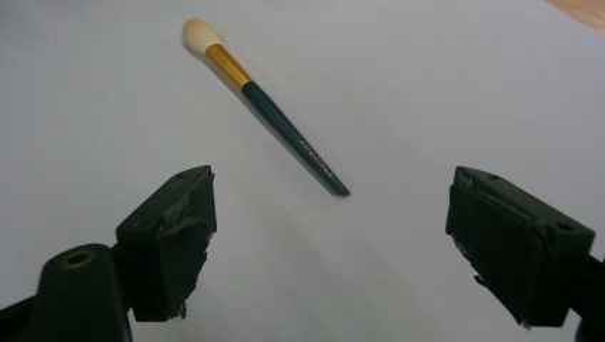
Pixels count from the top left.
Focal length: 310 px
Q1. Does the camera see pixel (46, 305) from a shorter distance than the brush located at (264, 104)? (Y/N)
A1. Y

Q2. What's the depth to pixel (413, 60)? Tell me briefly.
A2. Roughly 0.252 m.

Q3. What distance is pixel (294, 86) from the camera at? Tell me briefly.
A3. About 0.232 m from the camera.

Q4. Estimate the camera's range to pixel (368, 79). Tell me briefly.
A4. Approximately 0.240 m.

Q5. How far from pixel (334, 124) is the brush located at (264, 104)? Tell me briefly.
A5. Best guess: 0.050 m.

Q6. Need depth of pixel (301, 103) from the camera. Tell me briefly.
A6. It's roughly 0.225 m from the lens.

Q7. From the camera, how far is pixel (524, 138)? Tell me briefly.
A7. Somewhere near 0.224 m.

